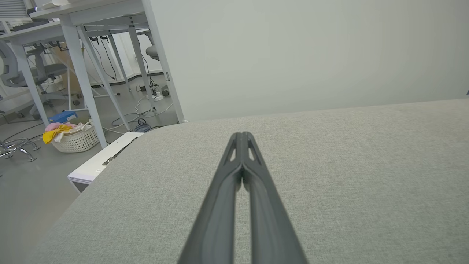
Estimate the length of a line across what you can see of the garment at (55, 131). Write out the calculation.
Real size: about 17.7 cm
Edge pixels: (42, 140), (67, 124)
Size in the image = sqrt((67 - 42)^2 + (140 - 124)^2) = 30 px
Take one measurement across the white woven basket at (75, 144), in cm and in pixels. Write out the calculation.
Real size: about 13.0 cm
Edge pixels: (72, 133), (78, 152)
Size in the image = sqrt((78 - 72)^2 + (152 - 133)^2) = 20 px
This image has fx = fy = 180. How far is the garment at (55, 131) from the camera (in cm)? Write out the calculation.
Depth = focal length * real size / size in the image = 180 * 17.7 / 30 = 106.2 cm
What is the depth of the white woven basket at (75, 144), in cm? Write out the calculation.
Depth = focal length * real size / size in the image = 180 * 13.0 / 20 = 117.0 cm
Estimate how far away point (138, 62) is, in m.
1.408
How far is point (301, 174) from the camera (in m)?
0.274
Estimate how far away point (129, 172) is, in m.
0.356
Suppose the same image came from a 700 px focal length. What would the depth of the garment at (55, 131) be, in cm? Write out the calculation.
Depth = focal length * real size / size in the image = 700 * 17.7 / 30 = 413.0 cm
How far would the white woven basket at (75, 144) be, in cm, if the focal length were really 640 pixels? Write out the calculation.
Depth = focal length * real size / size in the image = 640 * 13.0 / 20 = 416.0 cm
